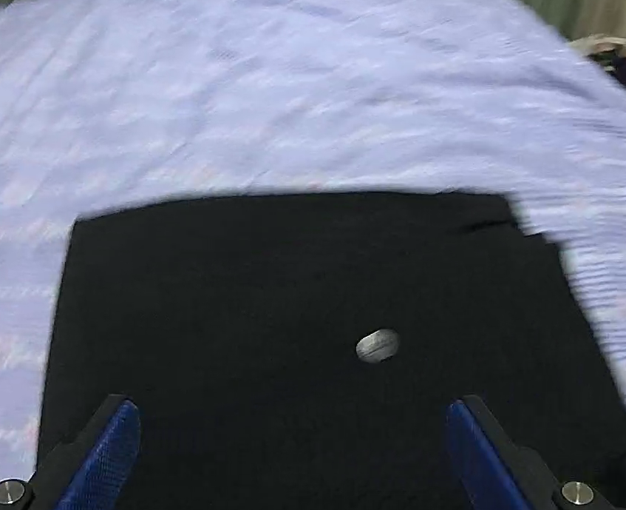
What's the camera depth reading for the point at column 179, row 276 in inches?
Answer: Its depth is about 11 inches.
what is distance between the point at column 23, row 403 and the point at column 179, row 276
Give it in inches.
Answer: I get 5 inches.
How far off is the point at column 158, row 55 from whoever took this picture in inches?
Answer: Depth: 19 inches.
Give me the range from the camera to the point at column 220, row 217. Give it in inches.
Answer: Estimated at 12 inches.
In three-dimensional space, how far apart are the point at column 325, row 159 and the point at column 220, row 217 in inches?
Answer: Somewhere around 4 inches.
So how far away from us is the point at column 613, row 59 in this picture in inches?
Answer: Maybe 61 inches.
